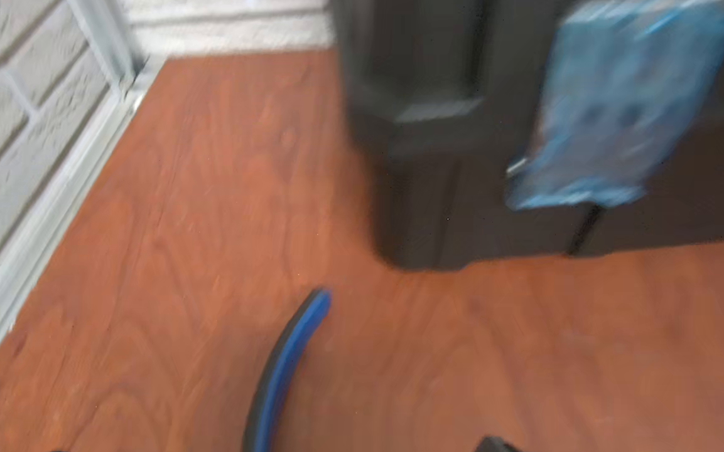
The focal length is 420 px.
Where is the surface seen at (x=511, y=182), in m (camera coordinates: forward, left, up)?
(0.174, -0.055, 0.016)

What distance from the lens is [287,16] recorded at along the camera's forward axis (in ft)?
1.311

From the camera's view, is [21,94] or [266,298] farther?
[21,94]

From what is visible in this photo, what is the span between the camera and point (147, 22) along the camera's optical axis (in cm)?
40.8

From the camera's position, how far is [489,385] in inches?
8.10

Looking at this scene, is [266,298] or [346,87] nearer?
[346,87]

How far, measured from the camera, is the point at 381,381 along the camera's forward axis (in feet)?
0.678

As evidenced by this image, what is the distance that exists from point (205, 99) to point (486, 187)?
0.270 metres

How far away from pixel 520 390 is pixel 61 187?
0.380 meters

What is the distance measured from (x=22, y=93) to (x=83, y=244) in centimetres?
15.6

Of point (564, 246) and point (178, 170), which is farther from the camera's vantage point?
point (178, 170)

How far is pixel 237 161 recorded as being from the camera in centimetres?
30.5

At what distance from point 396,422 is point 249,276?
0.108 metres

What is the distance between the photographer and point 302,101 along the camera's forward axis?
13.50 inches

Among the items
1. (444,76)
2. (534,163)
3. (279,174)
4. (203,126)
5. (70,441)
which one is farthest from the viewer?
(203,126)

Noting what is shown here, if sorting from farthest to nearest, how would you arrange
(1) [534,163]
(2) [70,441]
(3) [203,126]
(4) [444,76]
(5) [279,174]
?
(3) [203,126]
(5) [279,174]
(2) [70,441]
(1) [534,163]
(4) [444,76]

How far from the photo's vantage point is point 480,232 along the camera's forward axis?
21.5 centimetres

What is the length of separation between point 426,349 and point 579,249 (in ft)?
0.301

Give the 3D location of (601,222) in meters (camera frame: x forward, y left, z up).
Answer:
(0.217, -0.107, 0.002)

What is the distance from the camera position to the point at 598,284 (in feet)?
0.771

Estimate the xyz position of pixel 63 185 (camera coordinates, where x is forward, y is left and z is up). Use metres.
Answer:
(0.341, 0.272, 0.035)

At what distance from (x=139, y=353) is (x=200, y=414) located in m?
0.051

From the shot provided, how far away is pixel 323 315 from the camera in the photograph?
224 millimetres
